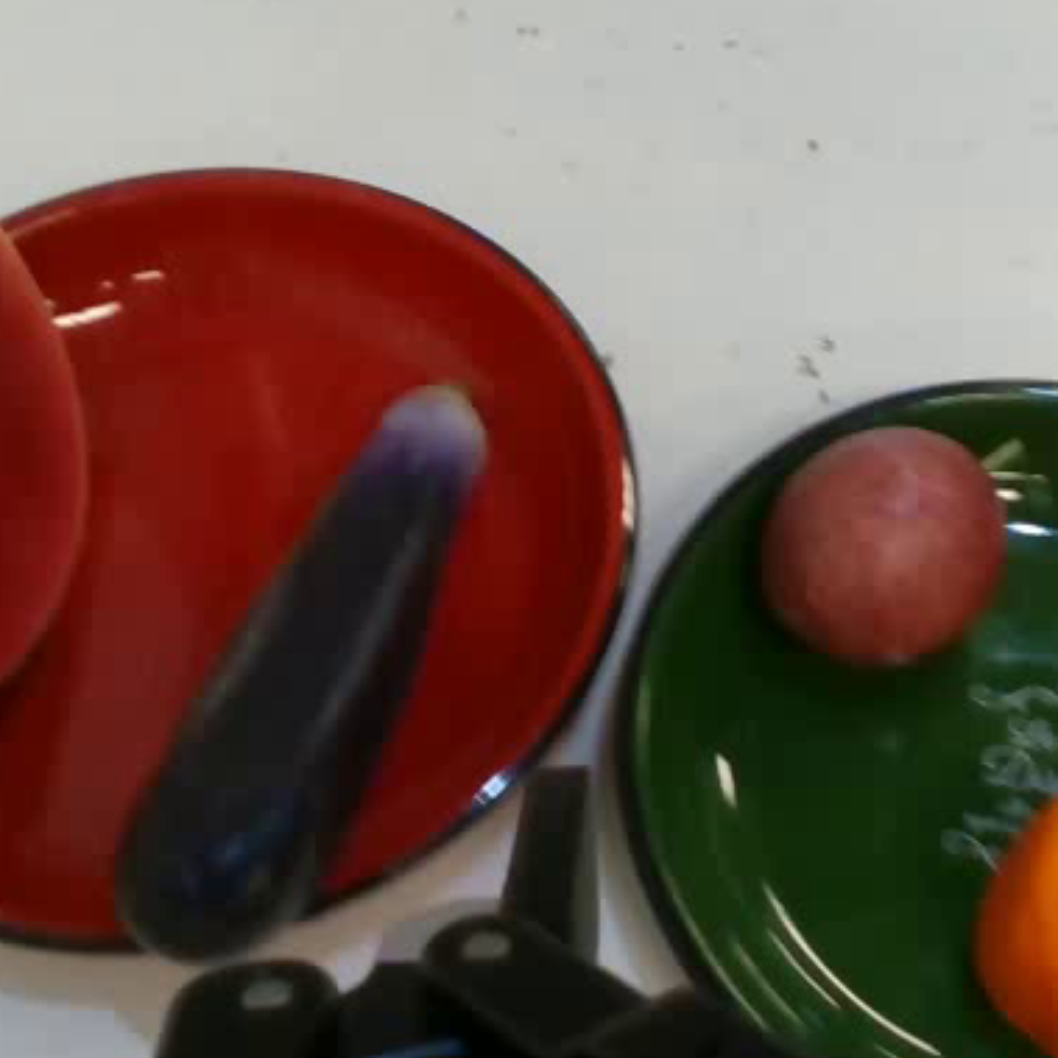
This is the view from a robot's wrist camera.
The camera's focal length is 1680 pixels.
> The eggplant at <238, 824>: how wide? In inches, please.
about 1.8 in
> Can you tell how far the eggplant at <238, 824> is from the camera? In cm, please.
about 36.9 cm
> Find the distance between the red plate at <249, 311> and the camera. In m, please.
about 0.527 m
